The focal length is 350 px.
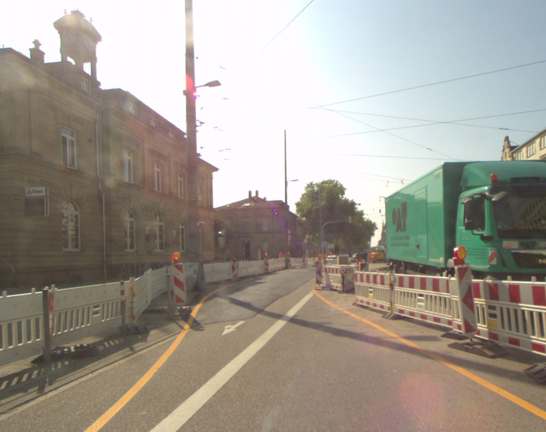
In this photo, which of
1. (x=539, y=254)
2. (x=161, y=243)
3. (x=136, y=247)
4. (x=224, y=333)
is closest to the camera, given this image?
(x=539, y=254)

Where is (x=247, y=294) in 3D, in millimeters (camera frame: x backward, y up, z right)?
(-13958, -3162, -944)

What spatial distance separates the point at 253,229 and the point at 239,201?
7.66 meters

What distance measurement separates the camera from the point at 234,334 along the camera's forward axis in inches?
300

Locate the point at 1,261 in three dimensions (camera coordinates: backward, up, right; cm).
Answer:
(-1686, -211, -1191)

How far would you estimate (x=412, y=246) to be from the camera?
10485mm

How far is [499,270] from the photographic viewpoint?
6.07m

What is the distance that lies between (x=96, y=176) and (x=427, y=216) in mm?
19729

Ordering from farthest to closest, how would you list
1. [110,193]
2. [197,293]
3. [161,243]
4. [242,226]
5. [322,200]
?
[322,200] → [242,226] → [161,243] → [110,193] → [197,293]

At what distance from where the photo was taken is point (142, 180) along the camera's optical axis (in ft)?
83.1

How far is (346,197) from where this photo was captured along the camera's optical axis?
78.0m

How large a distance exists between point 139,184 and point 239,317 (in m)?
18.1

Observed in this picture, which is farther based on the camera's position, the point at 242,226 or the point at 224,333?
the point at 242,226

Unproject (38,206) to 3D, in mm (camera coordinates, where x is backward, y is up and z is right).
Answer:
(-17037, 310, -10282)

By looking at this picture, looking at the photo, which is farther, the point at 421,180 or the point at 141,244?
the point at 141,244

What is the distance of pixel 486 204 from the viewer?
20.9 feet

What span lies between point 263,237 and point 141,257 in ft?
133

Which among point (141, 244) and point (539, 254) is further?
point (141, 244)

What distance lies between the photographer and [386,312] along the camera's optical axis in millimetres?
8013

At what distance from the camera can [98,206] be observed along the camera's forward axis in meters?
22.3

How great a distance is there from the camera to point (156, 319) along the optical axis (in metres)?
9.43

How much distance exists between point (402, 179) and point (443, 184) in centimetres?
1173

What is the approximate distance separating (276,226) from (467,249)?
186ft
